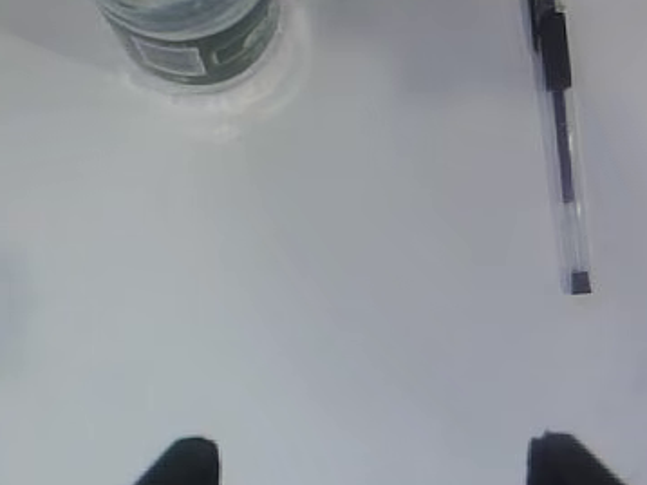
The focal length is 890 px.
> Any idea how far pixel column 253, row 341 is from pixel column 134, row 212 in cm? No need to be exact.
About 7 cm, straight-line.
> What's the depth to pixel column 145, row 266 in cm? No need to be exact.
The camera is 34 cm from pixel column 145, row 266.
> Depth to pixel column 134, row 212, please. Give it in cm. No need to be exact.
Around 34 cm.
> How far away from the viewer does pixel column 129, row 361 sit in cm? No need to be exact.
34 cm.
